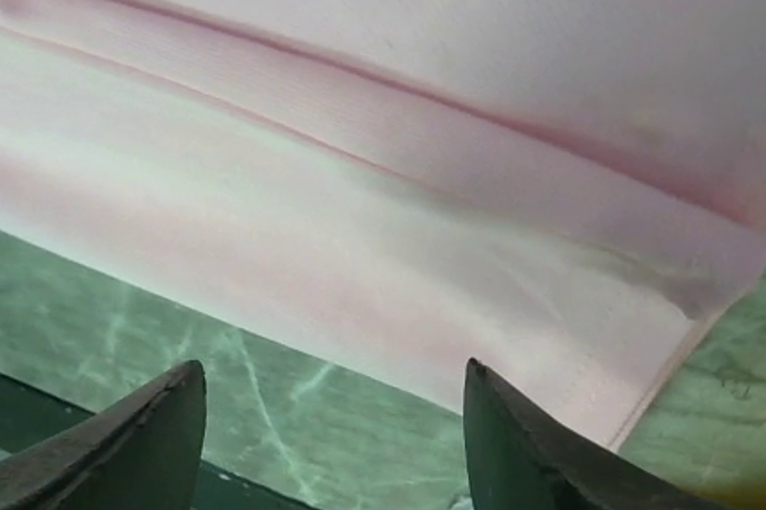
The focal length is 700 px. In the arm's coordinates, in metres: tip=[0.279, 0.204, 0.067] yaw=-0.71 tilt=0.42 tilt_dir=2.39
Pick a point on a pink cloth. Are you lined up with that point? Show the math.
Pink cloth: at (407, 120)
Spot straight below the gripper: (421, 218)
Offset right in the picture ≈ -0.005 m
Offset up in the picture ≈ 0.029 m
Picture right, in the arm's axes = (cos(yaw), sin(yaw)) = (cos(-0.71), sin(-0.71)) = (0.758, -0.652)
Picture up, in the arm's axes = (-sin(yaw), cos(yaw)) = (0.652, 0.758)
Move = offset right · picture right + offset up · picture up = -0.005 · (0.758, -0.652) + 0.029 · (0.652, 0.758) = (0.015, 0.025) m
Goal = tip + move = (0.279, 0.204) + (0.015, 0.025) = (0.294, 0.229) m
Distance to move = √(0.015² + 0.025²) = 0.029 m
Lined up (within 0.02 m)? 0.029 ≥ 0.02, so no
